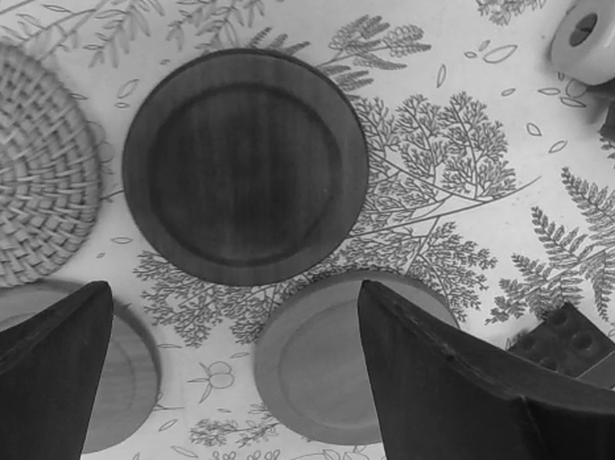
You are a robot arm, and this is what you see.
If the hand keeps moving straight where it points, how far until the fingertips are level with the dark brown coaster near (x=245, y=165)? 55mm
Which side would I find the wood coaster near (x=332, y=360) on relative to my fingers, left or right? Right
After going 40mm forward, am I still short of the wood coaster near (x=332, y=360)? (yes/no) No
